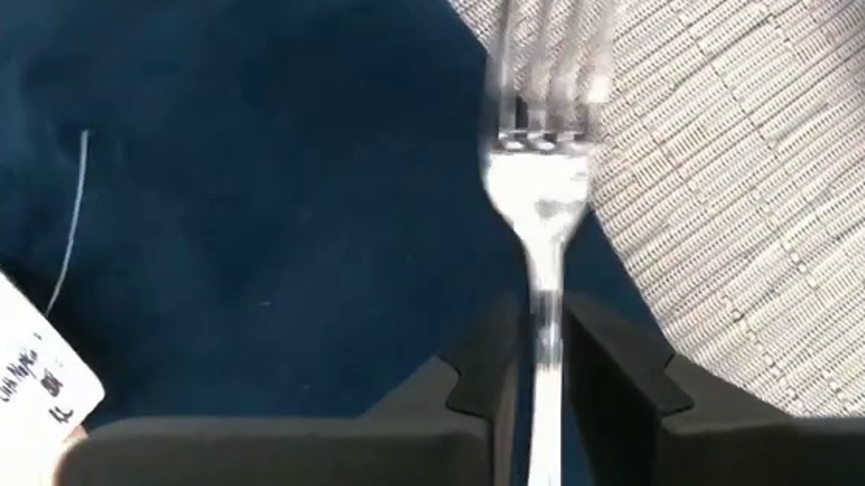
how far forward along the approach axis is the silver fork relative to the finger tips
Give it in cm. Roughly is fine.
3 cm along the approach axis.

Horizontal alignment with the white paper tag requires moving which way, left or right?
Should be left.

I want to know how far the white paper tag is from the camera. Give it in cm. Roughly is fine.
The white paper tag sits about 11 cm away.

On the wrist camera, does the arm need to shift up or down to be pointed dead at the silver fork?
Up, as the camera sees it.

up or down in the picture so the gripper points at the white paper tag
Nudge it down.

